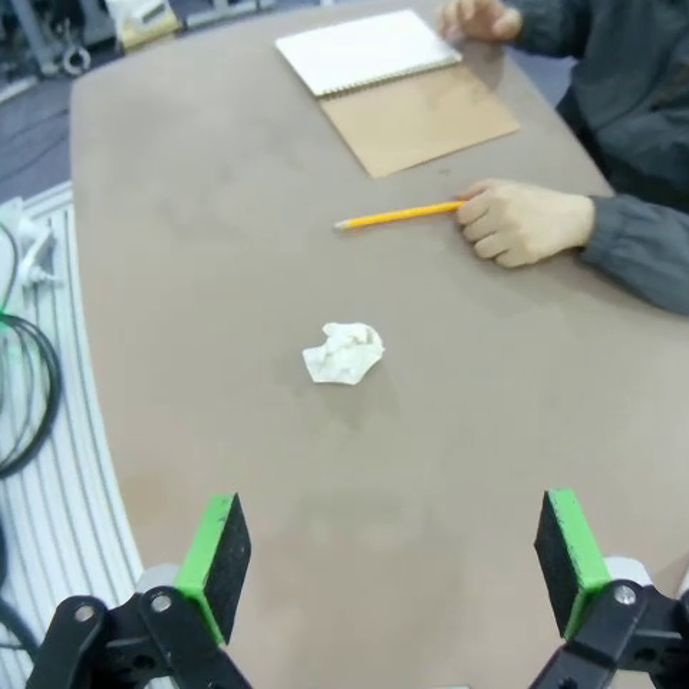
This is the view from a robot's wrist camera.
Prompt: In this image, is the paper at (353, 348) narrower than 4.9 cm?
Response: No

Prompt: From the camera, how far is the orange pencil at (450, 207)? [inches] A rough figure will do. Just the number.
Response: 20

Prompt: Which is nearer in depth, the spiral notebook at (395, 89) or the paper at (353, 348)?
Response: paper

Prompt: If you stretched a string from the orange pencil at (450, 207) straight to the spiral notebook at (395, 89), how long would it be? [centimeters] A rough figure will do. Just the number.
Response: 20

